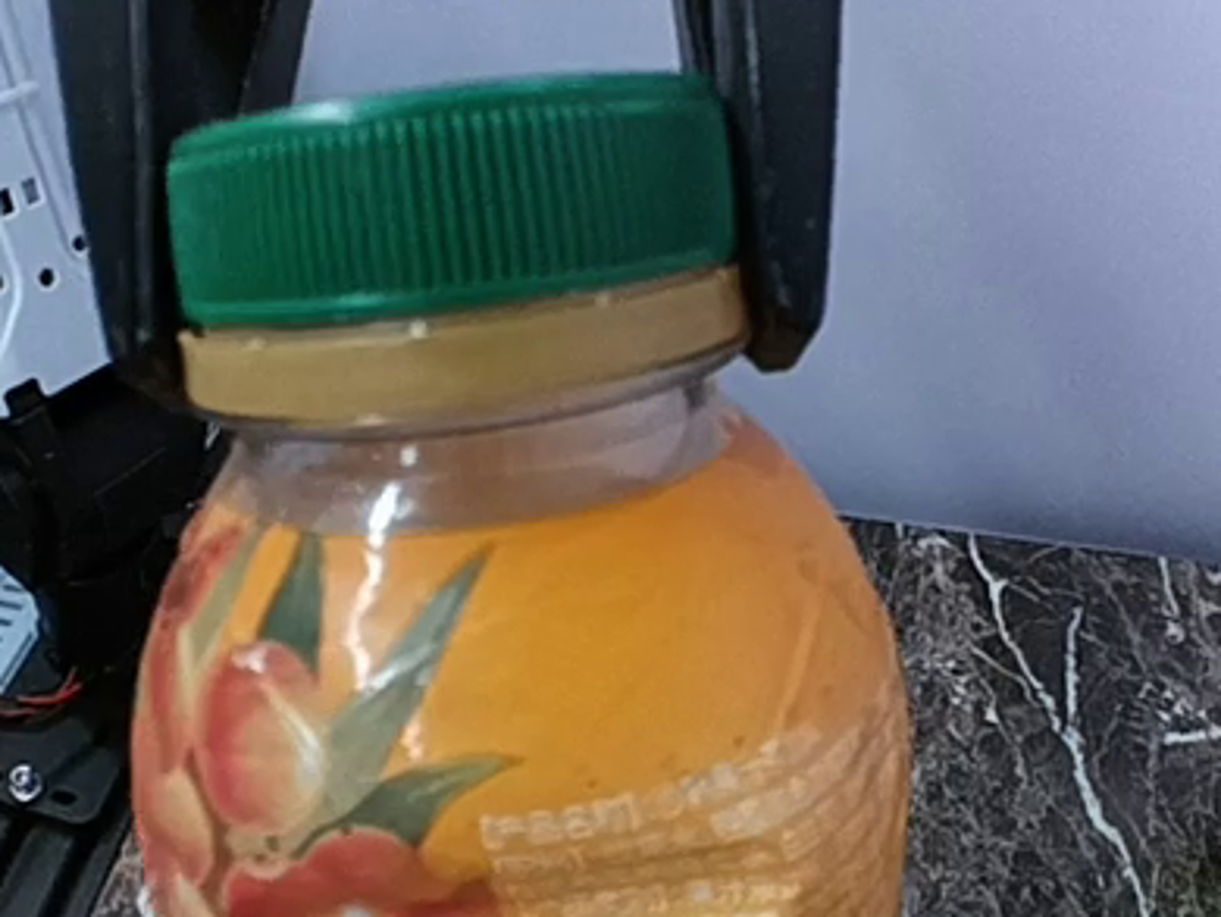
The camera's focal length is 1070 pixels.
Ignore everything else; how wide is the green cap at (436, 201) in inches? 0.5 inches
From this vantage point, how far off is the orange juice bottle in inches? 2.3 inches
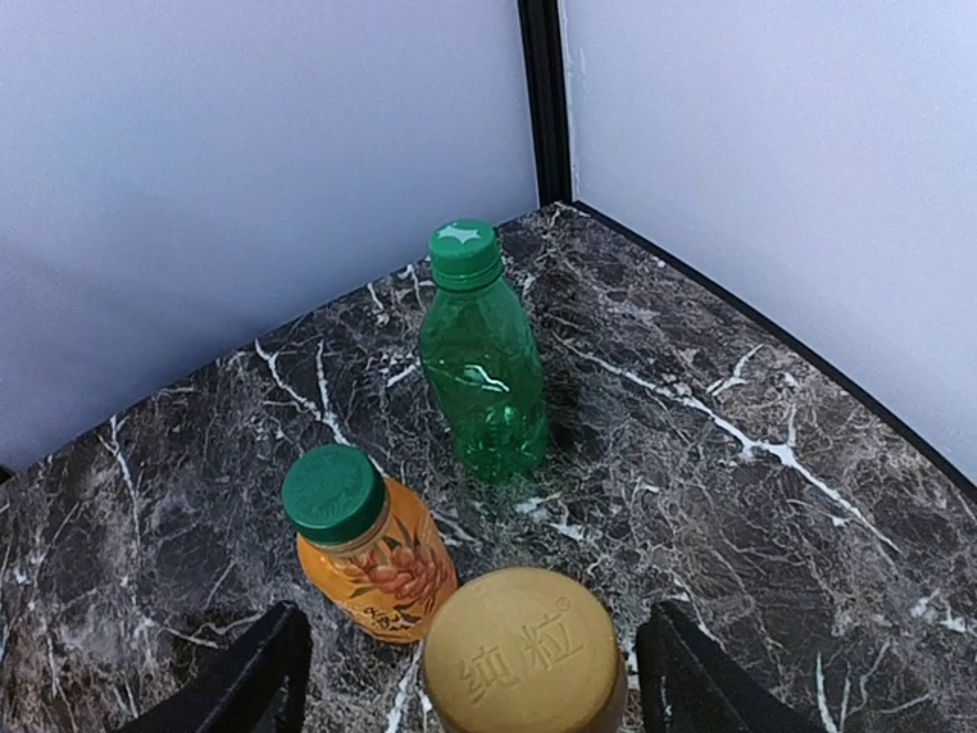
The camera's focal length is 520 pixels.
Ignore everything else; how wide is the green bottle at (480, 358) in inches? 2.2 inches
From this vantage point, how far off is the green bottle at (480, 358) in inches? 9.5 inches
